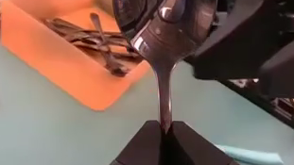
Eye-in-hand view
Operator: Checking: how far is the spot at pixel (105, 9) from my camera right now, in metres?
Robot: 0.577 metres.
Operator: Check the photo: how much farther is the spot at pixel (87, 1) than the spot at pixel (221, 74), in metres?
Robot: 0.408 metres.
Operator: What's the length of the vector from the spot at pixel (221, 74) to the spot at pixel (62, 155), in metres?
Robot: 0.210 metres.
